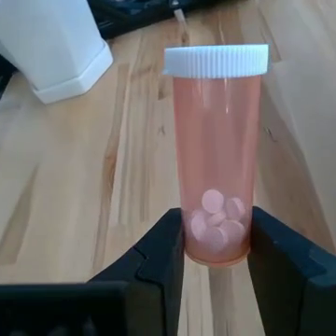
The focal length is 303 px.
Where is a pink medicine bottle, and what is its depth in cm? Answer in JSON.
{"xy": [216, 159], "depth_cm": 8.1}
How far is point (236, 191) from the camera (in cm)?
8.5
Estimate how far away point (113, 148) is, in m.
0.327
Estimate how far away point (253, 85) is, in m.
0.077
